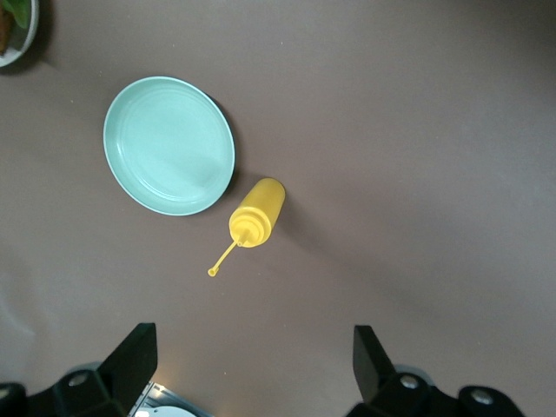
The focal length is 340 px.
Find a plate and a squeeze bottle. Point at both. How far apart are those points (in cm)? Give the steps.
Plate: pixel (168, 141), depth: about 49.5 cm
Squeeze bottle: pixel (254, 219), depth: about 36.5 cm
Difference in the image plane: about 17.6 cm
Depth difference = 49.5 - 36.5 = 13.0 cm
Straight-line distance = sqrt(difference in the image plane^2 + depth difference^2) = sqrt(17.6^2 + 13.0^2) = 21.9 cm
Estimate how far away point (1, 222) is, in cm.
60.7
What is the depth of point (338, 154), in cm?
46.7
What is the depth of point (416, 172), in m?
0.458
